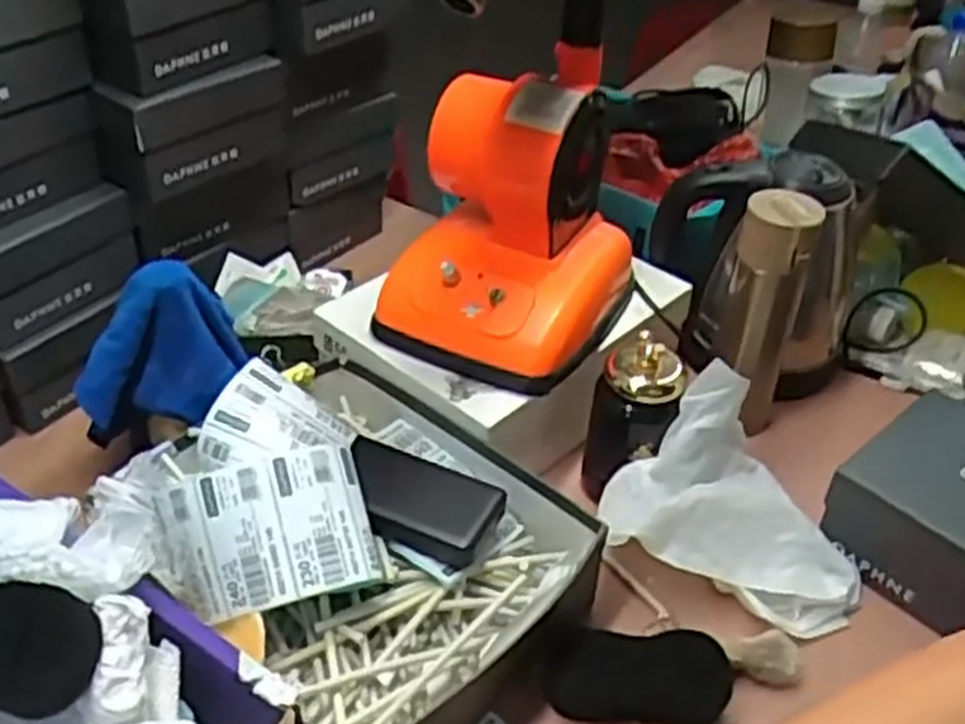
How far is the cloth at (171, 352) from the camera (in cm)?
78.6
